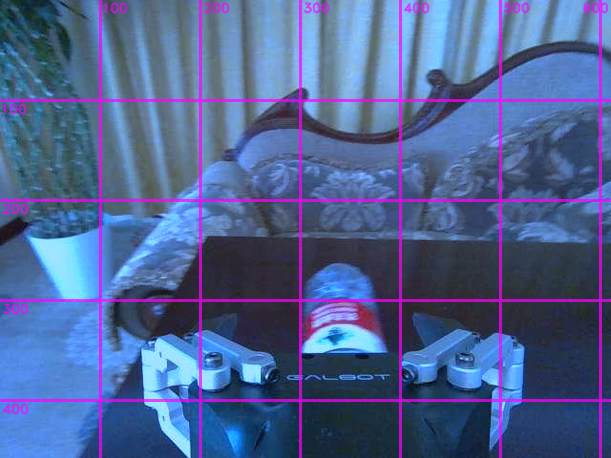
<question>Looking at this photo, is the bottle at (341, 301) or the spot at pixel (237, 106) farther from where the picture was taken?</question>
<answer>the spot at pixel (237, 106)</answer>
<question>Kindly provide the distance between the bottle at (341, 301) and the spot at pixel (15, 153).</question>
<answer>5.5 ft</answer>
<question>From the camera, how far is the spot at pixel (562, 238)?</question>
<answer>3.9 ft</answer>
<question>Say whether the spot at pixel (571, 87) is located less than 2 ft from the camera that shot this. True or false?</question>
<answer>false</answer>
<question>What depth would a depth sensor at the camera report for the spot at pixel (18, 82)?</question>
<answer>4.5 ft</answer>
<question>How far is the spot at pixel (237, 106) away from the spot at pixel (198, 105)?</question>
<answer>0.7 ft</answer>
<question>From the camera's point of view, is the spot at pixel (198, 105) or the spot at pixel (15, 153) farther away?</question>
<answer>the spot at pixel (198, 105)</answer>
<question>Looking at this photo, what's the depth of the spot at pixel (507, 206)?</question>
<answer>4.6 ft</answer>
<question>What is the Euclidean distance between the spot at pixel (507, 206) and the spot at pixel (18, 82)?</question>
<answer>6.1 ft</answer>
